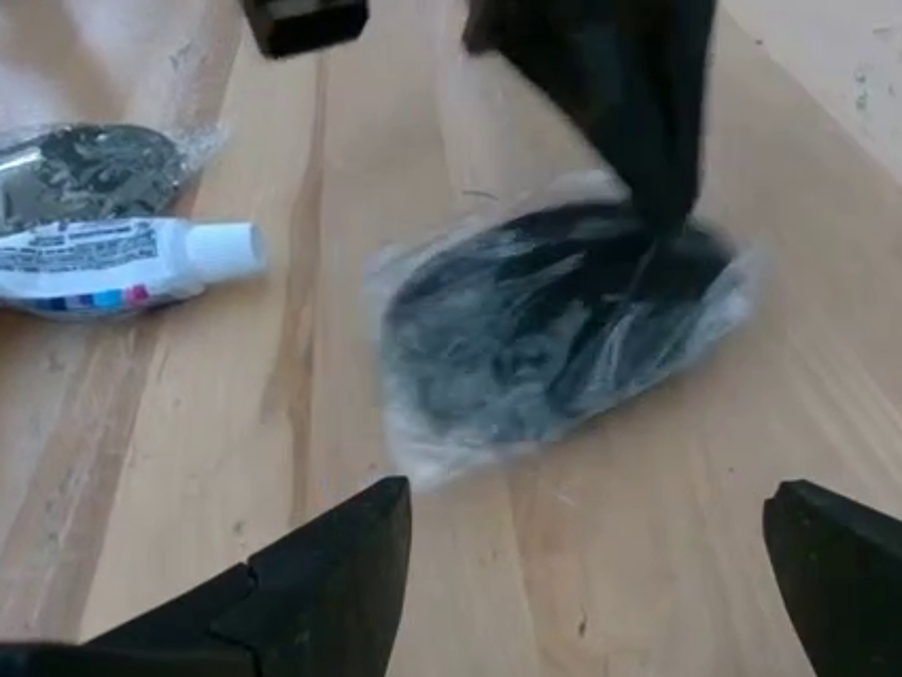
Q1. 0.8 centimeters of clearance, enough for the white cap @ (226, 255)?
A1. No

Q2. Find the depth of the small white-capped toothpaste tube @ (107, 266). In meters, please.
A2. 0.198

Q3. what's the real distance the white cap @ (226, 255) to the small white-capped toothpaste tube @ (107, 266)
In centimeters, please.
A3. 3.3

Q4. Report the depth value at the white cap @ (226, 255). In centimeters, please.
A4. 20.3

